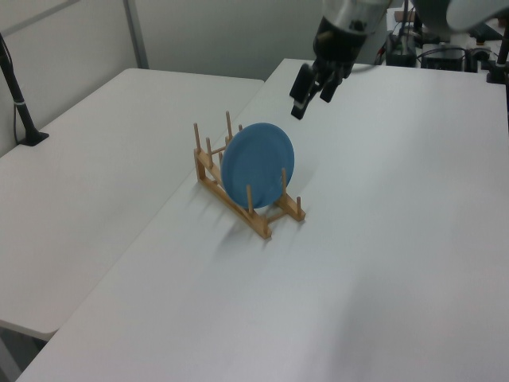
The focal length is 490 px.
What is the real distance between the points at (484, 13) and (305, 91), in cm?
26.4
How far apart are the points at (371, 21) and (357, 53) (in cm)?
6.3
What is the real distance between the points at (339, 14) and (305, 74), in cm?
10.0
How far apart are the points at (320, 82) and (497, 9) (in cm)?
26.6
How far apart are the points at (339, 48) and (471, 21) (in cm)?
18.5
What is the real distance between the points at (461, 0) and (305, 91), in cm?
24.9
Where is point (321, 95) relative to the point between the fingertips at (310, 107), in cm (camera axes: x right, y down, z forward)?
2.3, -2.8, 2.6
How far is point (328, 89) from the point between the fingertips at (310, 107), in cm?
4.9
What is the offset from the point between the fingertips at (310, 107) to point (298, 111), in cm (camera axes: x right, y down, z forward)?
-2.6, 1.5, -5.2
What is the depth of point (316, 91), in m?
0.778
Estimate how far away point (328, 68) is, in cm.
76.8
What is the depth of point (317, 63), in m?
0.756
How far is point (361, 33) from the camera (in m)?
0.703
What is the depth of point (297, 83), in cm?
75.7
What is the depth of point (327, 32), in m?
0.723
